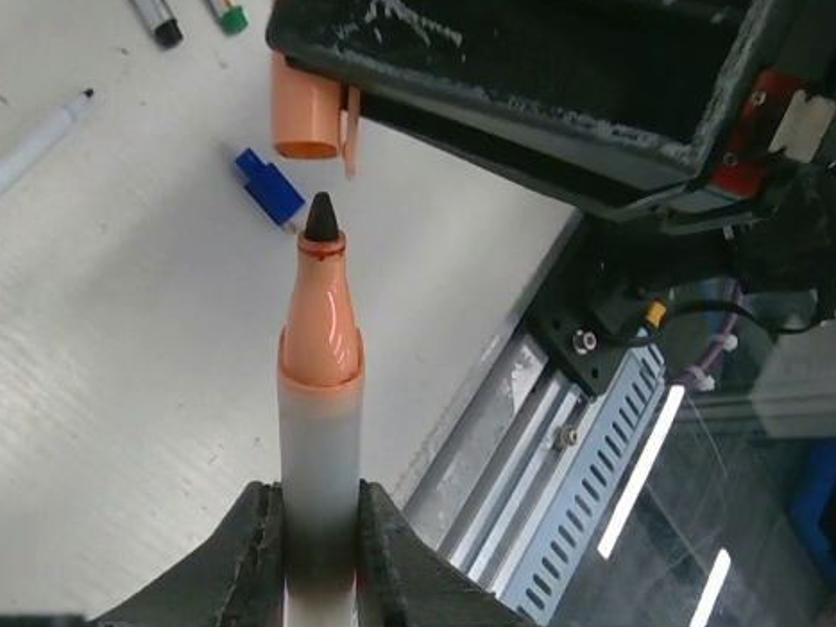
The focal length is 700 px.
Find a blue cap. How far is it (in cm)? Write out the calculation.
Position in the image: (269, 187)
Endpoints: (240, 155), (293, 215)
Apparent size = sqrt((293 - 240)^2 + (215 - 155)^2) = 80 px
Actual size: about 3.3 cm
Distance = focal length * actual size / apparent size = 700 * 3.3 / 80 = 28.9 cm
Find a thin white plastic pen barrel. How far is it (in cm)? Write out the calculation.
Position in the image: (319, 344)
Endpoints: (280, 432), (360, 435)
Apparent size = sqrt((360 - 280)^2 + (435 - 432)^2) = 80 px
Actual size: about 1.3 cm
Distance = focal length * actual size / apparent size = 700 * 1.3 / 80 = 11.4 cm
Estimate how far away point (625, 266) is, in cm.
40.6
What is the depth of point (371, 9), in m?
0.125
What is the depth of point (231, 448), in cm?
29.1
